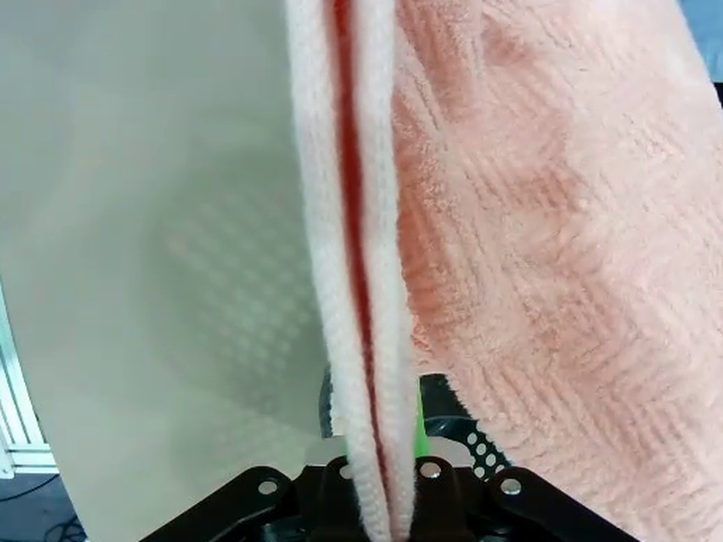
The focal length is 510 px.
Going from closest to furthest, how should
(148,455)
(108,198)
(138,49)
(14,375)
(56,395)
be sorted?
(138,49), (108,198), (56,395), (148,455), (14,375)

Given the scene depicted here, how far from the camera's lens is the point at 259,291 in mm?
505

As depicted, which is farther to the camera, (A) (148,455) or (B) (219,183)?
(A) (148,455)

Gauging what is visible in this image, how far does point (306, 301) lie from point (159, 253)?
0.157 m

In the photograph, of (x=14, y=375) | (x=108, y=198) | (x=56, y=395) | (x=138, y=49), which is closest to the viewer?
(x=138, y=49)

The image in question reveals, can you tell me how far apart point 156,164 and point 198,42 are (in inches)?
4.70

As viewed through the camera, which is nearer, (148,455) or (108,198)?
(108,198)

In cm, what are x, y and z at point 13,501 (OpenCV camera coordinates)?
(-133.6, 88.3, 147.6)

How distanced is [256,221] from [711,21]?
1.509ft

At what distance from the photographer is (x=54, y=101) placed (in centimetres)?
39.5

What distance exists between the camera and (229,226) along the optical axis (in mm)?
477

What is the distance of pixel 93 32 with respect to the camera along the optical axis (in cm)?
38.5

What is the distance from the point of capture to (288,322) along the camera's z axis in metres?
0.523

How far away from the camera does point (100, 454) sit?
0.514 meters

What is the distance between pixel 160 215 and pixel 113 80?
0.137m

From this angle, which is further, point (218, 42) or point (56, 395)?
point (56, 395)

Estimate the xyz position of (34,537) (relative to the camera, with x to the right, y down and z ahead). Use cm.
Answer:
(-131.0, 106.1, 153.0)

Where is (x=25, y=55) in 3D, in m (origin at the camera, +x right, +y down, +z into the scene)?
(-0.316, -0.201, 0.373)

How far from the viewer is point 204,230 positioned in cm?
47.2

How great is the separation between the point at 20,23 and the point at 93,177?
174mm

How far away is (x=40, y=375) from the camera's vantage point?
0.468 meters

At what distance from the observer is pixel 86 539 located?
5.203 ft

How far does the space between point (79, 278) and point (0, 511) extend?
1788 mm
